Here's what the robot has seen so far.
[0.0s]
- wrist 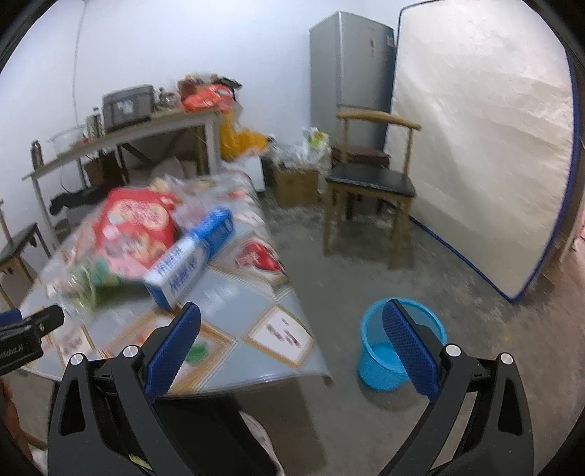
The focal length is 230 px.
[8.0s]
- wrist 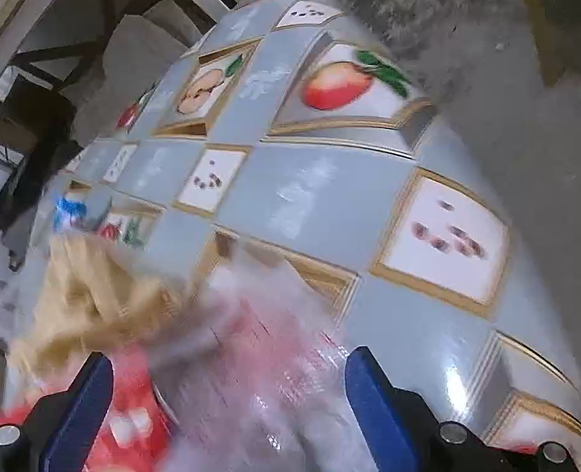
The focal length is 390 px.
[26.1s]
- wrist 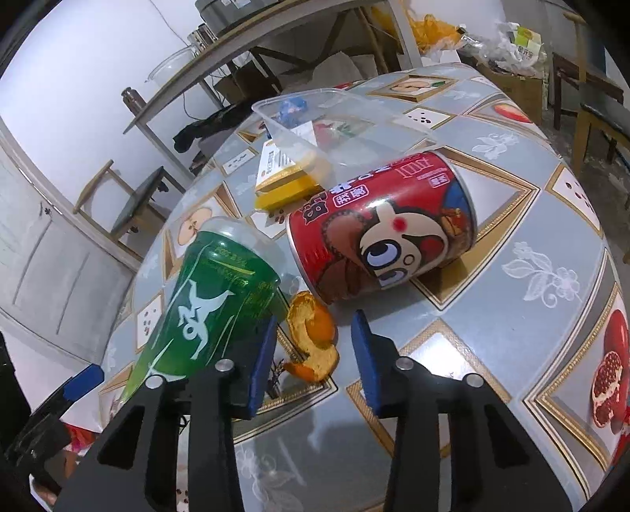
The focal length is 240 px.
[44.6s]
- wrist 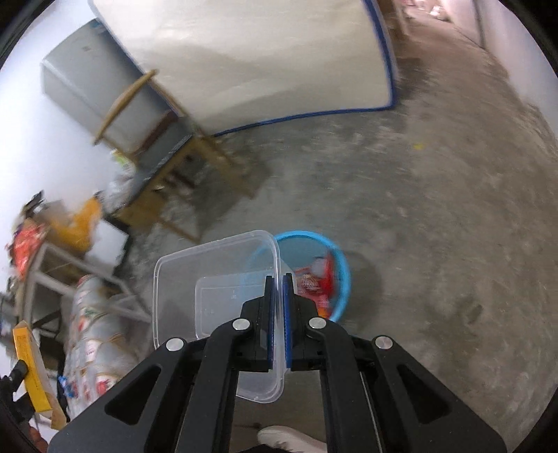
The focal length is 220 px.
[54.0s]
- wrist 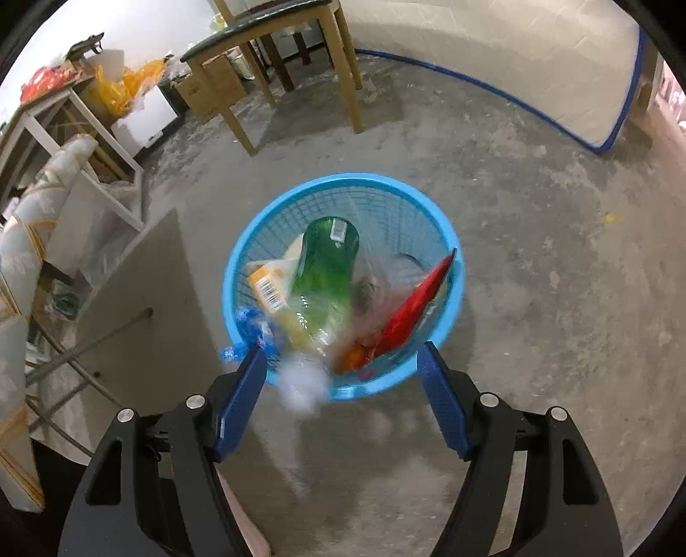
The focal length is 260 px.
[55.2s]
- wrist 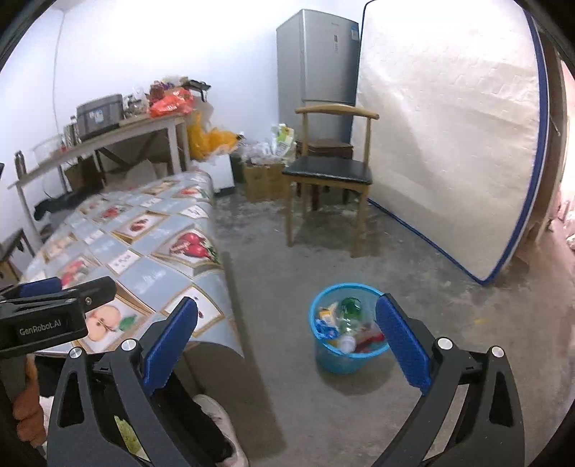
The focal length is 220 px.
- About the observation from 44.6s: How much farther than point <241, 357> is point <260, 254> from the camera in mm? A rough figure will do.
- around 89 millimetres
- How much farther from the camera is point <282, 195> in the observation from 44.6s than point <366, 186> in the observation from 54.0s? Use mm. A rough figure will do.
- 573 millimetres
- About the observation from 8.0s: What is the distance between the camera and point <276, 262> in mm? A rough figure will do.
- around 237 millimetres
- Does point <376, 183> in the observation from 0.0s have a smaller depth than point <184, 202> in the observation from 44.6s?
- yes
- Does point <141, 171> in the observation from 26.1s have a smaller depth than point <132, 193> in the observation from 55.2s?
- no
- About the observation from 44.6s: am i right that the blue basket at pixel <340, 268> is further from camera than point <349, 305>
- no
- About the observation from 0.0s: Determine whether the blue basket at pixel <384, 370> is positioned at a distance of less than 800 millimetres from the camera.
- yes
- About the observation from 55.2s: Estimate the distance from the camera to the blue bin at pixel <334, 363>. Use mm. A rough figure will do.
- around 537 millimetres
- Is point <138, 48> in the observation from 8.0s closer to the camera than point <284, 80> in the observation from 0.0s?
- yes
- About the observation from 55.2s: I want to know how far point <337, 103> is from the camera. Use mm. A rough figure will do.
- around 1606 millimetres
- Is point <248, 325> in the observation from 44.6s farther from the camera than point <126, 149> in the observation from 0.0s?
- no
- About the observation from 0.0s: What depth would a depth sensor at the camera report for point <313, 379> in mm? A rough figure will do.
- around 604 millimetres
